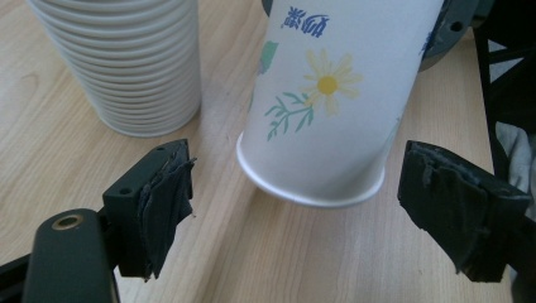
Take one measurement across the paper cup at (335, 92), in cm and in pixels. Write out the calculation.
Real span ≈ 5.3 cm
Edges: (258, 73), (402, 110)
Apparent span = √((402 − 258)² + (110 − 73)²) = 149 px
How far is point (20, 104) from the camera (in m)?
0.177
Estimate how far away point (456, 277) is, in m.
0.174
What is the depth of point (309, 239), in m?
0.168
